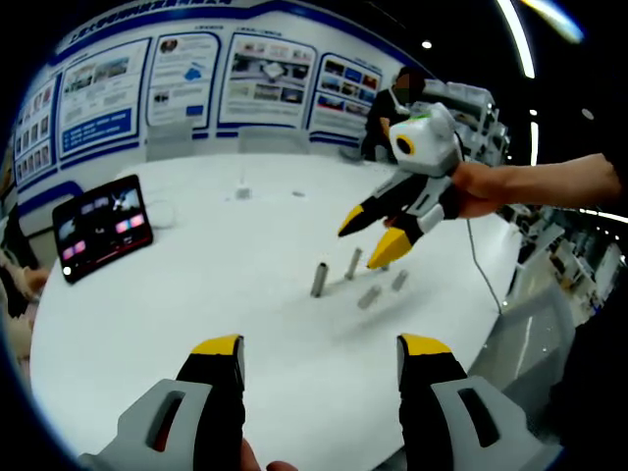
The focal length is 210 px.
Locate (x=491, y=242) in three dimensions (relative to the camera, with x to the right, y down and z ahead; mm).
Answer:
(734, 10, 655)

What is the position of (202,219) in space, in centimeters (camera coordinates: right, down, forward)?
(-25.2, -4.6, 40.7)

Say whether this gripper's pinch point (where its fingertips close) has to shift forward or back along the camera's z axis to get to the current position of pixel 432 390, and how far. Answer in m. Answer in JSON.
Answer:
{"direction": "back", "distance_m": 0.064}

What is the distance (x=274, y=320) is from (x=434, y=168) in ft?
0.86

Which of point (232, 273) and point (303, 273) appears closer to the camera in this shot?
point (232, 273)

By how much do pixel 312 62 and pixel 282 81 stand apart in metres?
0.43

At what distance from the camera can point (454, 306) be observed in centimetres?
32.1

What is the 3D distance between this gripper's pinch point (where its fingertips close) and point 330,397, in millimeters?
125

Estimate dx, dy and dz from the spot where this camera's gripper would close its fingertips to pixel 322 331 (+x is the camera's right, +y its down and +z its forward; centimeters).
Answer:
(0.3, 5.8, 13.5)

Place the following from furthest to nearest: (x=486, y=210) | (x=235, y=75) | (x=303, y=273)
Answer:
(x=235, y=75)
(x=303, y=273)
(x=486, y=210)

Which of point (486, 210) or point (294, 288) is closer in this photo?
point (486, 210)

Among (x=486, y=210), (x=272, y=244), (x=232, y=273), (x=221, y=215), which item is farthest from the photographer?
(x=221, y=215)

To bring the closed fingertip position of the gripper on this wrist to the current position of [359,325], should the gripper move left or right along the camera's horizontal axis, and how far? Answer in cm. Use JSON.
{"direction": "right", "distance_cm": 5.5}

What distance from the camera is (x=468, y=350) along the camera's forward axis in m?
0.24

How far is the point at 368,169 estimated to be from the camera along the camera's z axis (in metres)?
1.16

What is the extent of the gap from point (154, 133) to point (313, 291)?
1942 millimetres

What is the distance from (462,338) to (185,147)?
80.69 inches

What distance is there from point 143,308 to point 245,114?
211.5cm

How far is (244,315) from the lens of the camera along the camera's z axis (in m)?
0.25

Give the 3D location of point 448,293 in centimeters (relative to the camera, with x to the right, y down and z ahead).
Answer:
(26.4, 10.7, 34.9)

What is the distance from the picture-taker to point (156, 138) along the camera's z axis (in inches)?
48.32

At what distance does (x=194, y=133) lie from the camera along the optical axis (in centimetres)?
159.0

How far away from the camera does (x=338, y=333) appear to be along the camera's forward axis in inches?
9.90

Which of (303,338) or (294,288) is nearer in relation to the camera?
(303,338)

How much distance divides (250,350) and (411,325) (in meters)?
0.23

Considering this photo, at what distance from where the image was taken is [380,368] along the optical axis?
8.38 inches

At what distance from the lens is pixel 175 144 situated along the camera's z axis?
134.9cm
